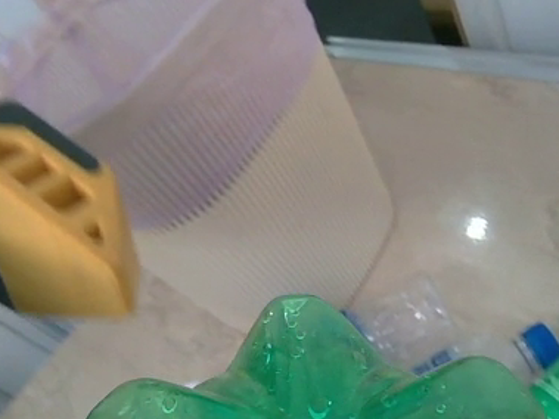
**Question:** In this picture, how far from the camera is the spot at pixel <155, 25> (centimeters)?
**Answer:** Close to 57.6cm.

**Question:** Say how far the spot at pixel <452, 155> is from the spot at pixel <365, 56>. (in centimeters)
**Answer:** 26.3cm

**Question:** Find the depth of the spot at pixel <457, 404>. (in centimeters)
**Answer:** Around 6.5cm.

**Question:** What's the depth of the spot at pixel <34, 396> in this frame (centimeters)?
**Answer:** 69.7cm, roughly.

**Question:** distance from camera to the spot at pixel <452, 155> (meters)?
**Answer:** About 0.602m.

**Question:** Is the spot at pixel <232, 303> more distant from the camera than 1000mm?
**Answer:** no

